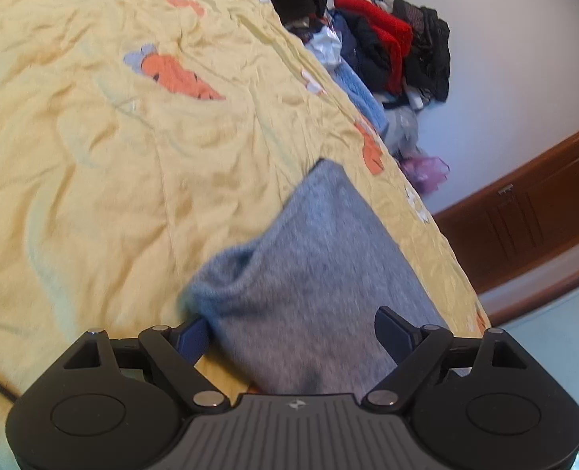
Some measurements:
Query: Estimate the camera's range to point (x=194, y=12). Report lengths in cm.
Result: 27.7
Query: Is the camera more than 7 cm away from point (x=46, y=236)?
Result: Yes.
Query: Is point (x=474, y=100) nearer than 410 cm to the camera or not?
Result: Yes.
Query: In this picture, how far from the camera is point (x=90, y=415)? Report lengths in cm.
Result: 4.5
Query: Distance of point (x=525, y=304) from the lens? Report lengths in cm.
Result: 113.9
